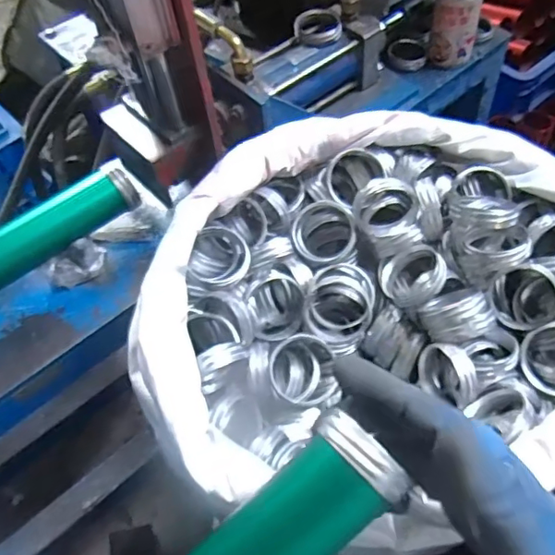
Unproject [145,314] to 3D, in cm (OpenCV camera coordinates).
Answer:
(-9.9, 2.8, 42.6)

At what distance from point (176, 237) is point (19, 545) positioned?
60.3 centimetres

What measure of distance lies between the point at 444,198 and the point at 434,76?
346 millimetres

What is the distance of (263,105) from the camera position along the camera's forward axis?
0.600 metres

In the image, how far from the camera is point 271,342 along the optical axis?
47.2 centimetres

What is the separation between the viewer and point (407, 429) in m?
0.303

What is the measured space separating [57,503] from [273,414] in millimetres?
550

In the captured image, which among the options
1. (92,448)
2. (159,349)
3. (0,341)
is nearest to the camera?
(159,349)

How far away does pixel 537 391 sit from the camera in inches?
16.81

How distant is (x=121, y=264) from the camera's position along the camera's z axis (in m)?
0.623

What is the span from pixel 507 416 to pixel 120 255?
435 millimetres

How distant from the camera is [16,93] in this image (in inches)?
53.77

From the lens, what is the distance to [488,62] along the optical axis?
82.0 centimetres

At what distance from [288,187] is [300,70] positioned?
17.3cm

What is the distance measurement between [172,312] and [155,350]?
0.034m

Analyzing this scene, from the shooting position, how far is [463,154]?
51.2cm

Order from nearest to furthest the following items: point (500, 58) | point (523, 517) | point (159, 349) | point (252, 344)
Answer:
point (523, 517) → point (159, 349) → point (252, 344) → point (500, 58)

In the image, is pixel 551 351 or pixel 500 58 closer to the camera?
pixel 551 351

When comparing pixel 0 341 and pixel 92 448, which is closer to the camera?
pixel 0 341

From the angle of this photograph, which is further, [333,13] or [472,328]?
[333,13]

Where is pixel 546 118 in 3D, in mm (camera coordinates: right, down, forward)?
(465, -275, 907)

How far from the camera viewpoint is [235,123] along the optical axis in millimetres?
638

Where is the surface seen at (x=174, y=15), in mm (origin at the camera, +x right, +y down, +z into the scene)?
(-86, -221, 469)
